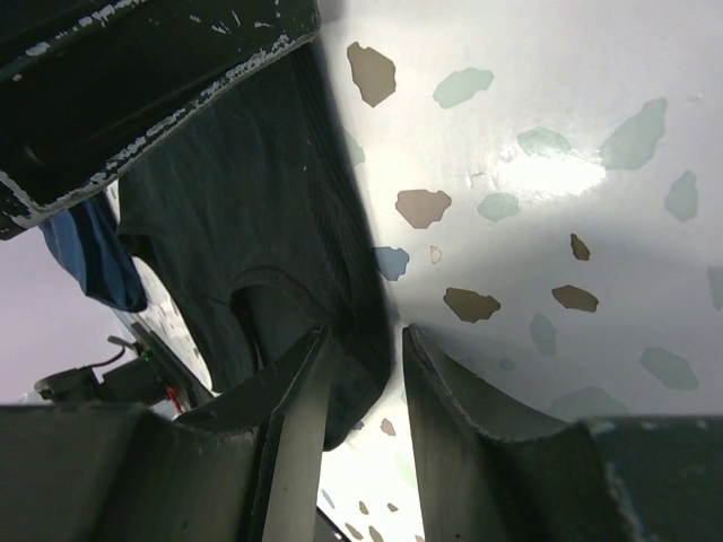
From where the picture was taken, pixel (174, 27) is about 89 millimetres away.
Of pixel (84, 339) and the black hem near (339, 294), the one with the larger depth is pixel (84, 339).
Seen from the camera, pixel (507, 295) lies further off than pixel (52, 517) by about 86 millimetres.
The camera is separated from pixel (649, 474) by 31 millimetres.
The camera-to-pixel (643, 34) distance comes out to 72 millimetres.
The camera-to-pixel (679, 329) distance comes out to 86 millimetres.
